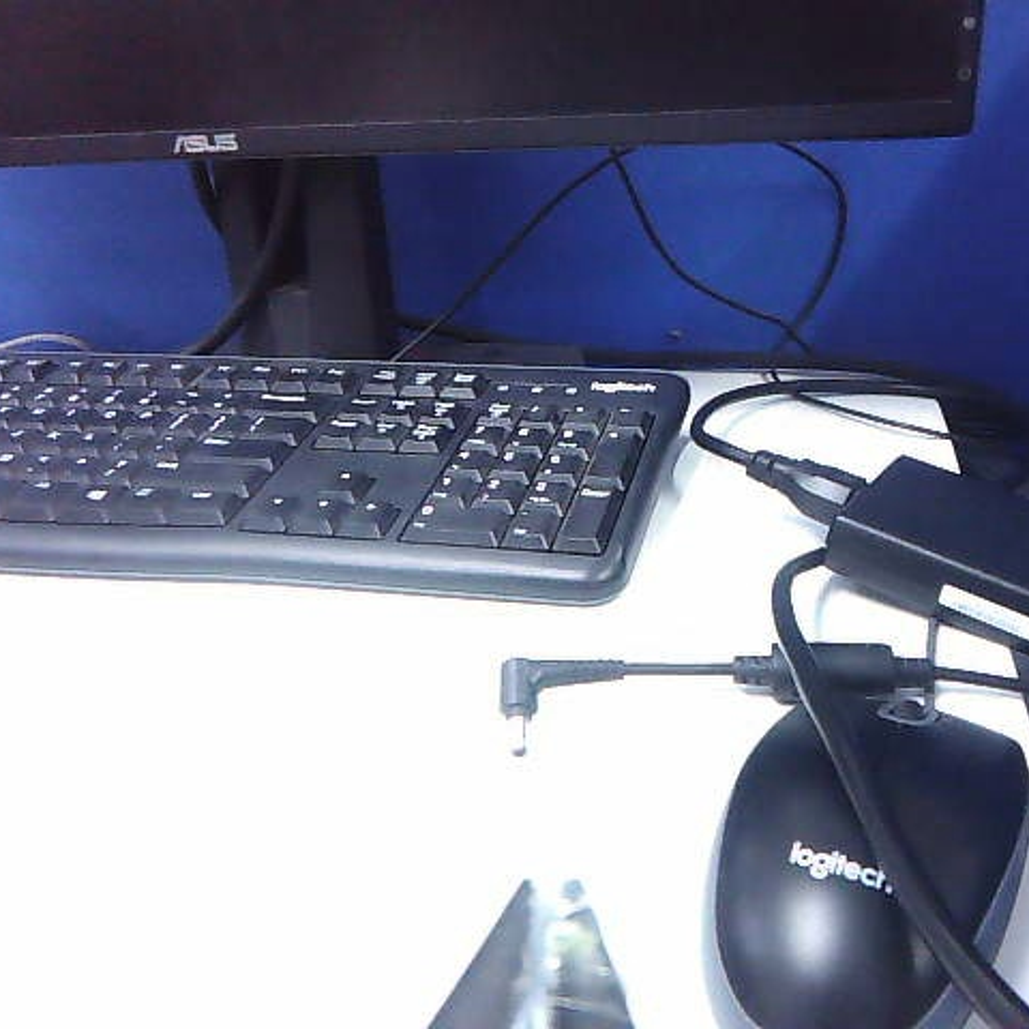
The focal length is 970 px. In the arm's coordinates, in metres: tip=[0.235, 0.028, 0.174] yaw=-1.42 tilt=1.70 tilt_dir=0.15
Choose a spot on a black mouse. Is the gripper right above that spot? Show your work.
Black mouse: pixel (862, 880)
Going straight down, the gripper lands: below the image
Error right in the image ≈ 0.048 m
Error up in the image ≈ 0.075 m
Image right, in the arm's axes = (cos(yaw), sin(yaw)) = (cos(-1.42), sin(-1.42)) = (0.150, -0.989)
Image up, in the arm's axes = (-sin(yaw), cos(yaw)) = (0.989, 0.150)
Move = error right · image right + error up · image up = 0.048 · (0.150, -0.989) + 0.075 · (0.989, 0.150) = (0.081, -0.036) m
Goal = tip + move = (0.235, 0.028) + (0.081, -0.036) = (0.316, -0.008) m
Length of the move = √(0.081² + (-0.036)²) = 0.089 m
Lined up (within 0.02 m)? 0.089 ≥ 0.02, so no
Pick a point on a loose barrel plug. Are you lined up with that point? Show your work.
Loose barrel plug: pixel (519, 697)
Going straight down, the gripper lands: below the image
Error right in the image ≈ -0.035 m
Error up in the image ≈ 0.164 m
Image right, in the arm's axes = (cos(yaw), sin(yaw)) = (cos(-1.42), sin(-1.42)) = (0.150, -0.989)
Image up, in the arm's axes = (-sin(yaw), cos(yaw)) = (0.989, 0.150)
Move = error right · image right + error up · image up = -0.035 · (0.150, -0.989) + 0.164 · (0.989, 0.150) = (0.157, 0.059) m
Goal = tip + move = (0.235, 0.028) + (0.157, 0.059) = (0.392, 0.087) m
Length of the move = √(0.157² + 0.059²) = 0.168 m
Lined up (within 0.02 m)? 0.168 ≥ 0.02, so no
